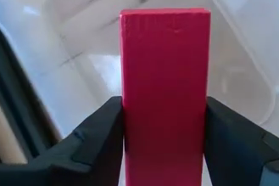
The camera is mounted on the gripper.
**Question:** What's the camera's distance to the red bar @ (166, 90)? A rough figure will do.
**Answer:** 4 in

